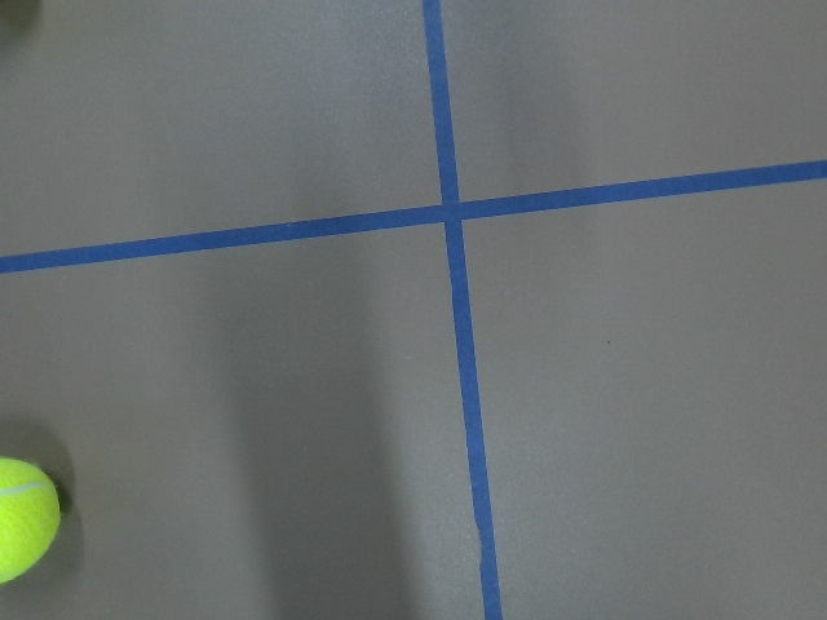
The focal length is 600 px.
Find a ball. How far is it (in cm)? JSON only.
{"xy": [21, 517], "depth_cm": 31.6}
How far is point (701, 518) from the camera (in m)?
0.343
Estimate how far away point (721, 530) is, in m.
0.342
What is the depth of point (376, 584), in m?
0.355
